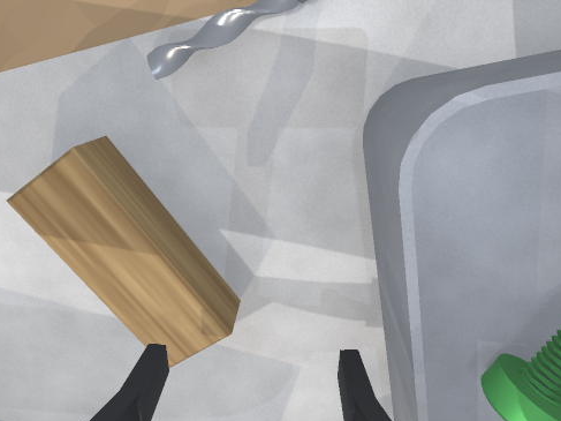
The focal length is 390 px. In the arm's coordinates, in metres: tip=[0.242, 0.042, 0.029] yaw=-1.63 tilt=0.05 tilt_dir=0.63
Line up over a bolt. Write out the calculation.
Bolt: at (537, 389)
Spot straight below the gripper: (265, 288)
Gap right in the picture ≈ 0.113 m
Gap up in the picture ≈ -0.024 m
Picture right, in the arm's axes = (cos(yaw), sin(yaw)) = (cos(-1.63), sin(-1.63)) = (-0.059, -0.998)
Picture up, in the arm's axes = (-sin(yaw), cos(yaw)) = (0.998, -0.059)
Move = gap right × picture right + gap up × picture up = 0.113 × (-0.059, -0.998) + (-0.024) × (0.998, -0.059) = (-0.031, -0.111) m
Target = tip + move = (0.242, 0.042) + (-0.031, -0.111) = (0.211, -0.069) m
Length of the move = √((-0.031)² + (-0.111)²) = 0.115 m
Lined up to begin with (within 0.02 m)? 0.115 ≥ 0.02, so no
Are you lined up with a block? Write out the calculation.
Block: at (128, 249)
Spot straight below the gripper: (265, 288)
Gap right in the picture ≈ -0.049 m
Gap up in the picture ≈ 0.031 m
Picture right, in the arm's axes = (cos(yaw), sin(yaw)) = (cos(-1.63), sin(-1.63)) = (-0.059, -0.998)
Picture up, in the arm's axes = (-sin(yaw), cos(yaw)) = (0.998, -0.059)
Move = gap right × picture right + gap up × picture up = -0.049 × (-0.059, -0.998) + 0.031 × (0.998, -0.059) = (0.034, 0.047) m
Target = tip + move = (0.242, 0.042) + (0.034, 0.047) = (0.276, 0.089) m
Length of the move = √(0.034² + 0.047²) = 0.058 m
Lined up (within 0.02 m)? 0.058 ≥ 0.02, so no
